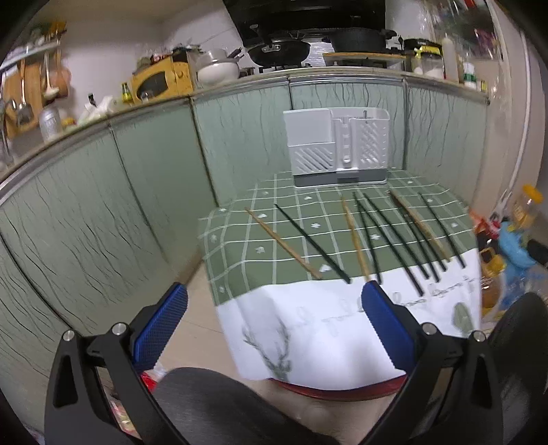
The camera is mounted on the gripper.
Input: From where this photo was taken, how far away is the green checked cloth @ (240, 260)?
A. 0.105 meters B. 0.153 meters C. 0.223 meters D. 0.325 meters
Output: D
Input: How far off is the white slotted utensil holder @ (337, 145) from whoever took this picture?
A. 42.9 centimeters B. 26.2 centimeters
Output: A
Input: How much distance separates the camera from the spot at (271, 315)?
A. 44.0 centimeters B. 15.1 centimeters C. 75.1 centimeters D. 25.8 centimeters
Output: D
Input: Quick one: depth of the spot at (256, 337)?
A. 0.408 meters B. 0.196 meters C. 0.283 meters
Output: C
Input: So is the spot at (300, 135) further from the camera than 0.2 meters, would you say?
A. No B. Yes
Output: B
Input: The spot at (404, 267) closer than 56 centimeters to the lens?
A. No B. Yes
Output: B
